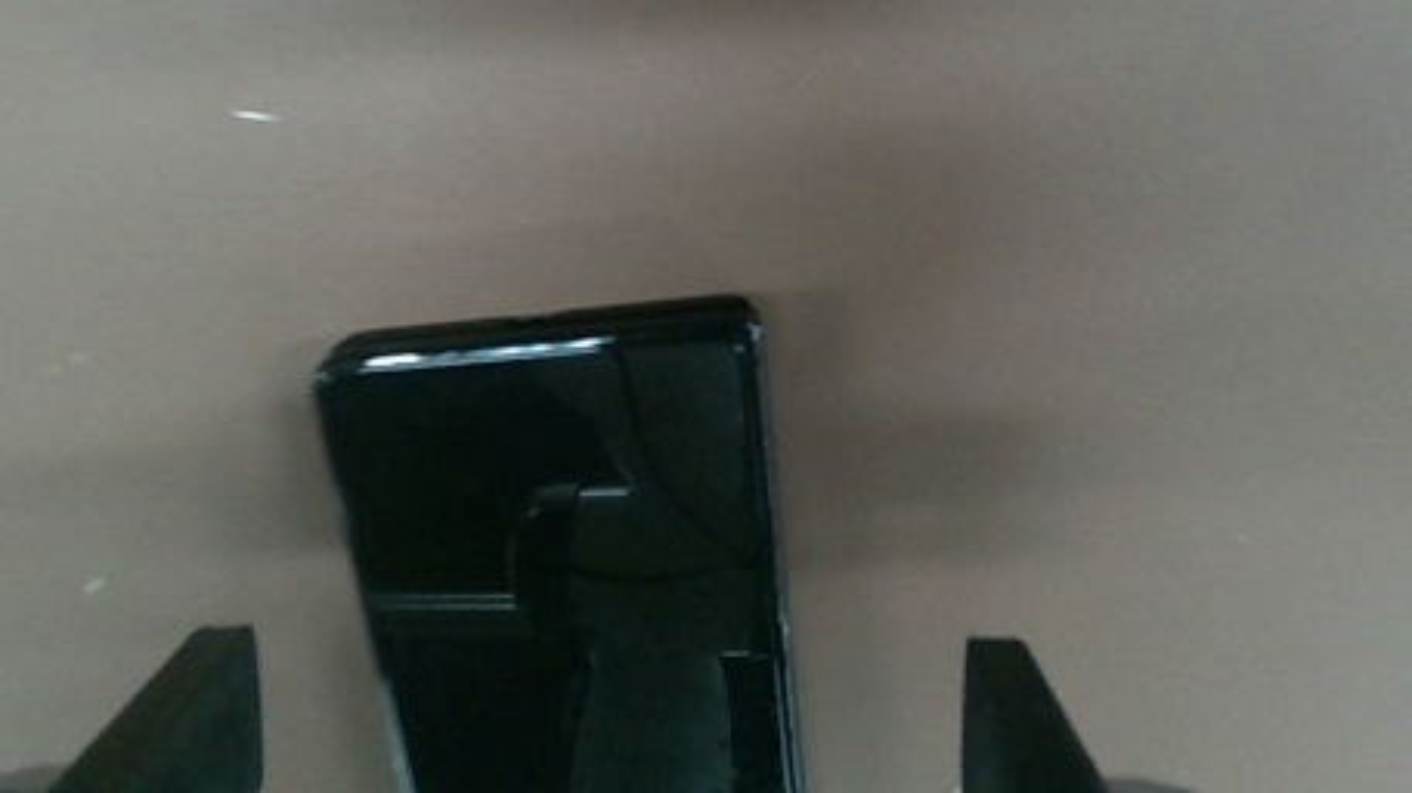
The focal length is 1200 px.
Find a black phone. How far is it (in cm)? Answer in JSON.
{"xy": [552, 478], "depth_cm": 19.4}
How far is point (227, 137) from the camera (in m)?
0.182
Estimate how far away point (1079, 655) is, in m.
0.218
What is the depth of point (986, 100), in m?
0.183
